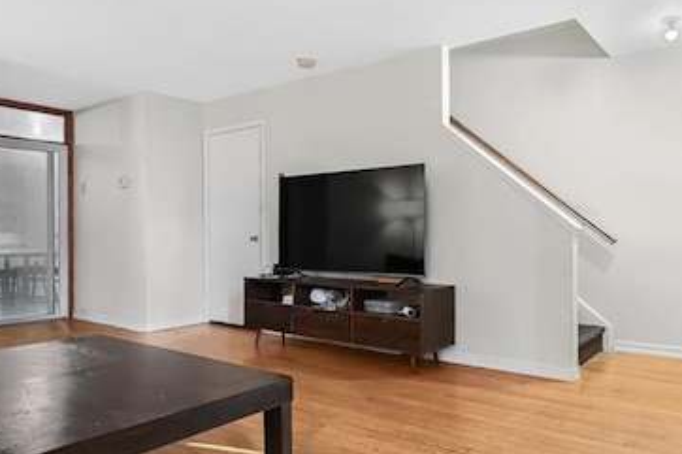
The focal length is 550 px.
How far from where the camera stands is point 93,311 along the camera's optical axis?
6297mm

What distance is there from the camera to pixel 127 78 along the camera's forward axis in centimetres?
521

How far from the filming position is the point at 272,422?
2.16m

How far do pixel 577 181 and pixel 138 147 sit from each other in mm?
4195

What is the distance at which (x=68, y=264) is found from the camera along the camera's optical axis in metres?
6.57

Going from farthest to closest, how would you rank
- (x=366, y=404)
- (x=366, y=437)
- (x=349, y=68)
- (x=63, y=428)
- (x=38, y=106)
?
1. (x=38, y=106)
2. (x=349, y=68)
3. (x=366, y=404)
4. (x=366, y=437)
5. (x=63, y=428)

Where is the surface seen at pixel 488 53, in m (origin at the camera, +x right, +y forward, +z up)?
(1.34, 4.78, 1.55)

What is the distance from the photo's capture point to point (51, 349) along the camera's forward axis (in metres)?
2.76

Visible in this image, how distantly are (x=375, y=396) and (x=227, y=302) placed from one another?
2903 millimetres

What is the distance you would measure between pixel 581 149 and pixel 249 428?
3.31 meters

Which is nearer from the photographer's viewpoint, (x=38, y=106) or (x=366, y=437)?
(x=366, y=437)

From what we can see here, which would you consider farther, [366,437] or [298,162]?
[298,162]

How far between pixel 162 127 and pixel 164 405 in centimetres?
438

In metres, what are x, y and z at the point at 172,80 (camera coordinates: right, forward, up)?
(-1.50, 5.24, 1.34)

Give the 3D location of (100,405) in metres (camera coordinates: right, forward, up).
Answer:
(-0.77, 1.90, -0.58)

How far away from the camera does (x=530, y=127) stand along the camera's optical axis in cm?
459

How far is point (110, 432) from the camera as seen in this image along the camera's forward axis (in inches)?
65.2

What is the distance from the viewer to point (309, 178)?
15.3 feet

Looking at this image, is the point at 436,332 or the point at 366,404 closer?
the point at 366,404

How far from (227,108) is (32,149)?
225 centimetres

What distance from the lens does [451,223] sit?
4.02 metres

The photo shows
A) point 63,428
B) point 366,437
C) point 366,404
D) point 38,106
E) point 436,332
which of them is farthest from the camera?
point 38,106

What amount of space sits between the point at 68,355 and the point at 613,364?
3.38m
